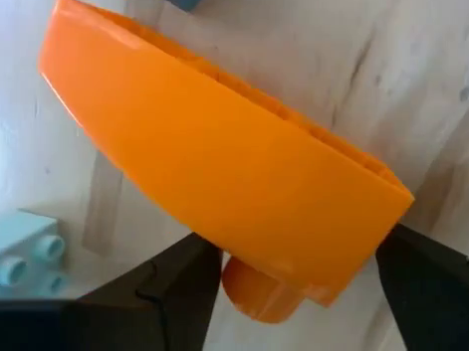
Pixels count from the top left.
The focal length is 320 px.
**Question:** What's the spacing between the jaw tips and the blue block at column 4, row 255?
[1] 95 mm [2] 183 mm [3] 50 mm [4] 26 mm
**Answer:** [1] 95 mm

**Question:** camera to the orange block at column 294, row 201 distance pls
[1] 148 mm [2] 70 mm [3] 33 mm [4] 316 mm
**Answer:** [2] 70 mm

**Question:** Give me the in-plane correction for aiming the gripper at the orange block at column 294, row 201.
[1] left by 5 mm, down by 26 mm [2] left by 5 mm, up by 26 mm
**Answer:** [2] left by 5 mm, up by 26 mm

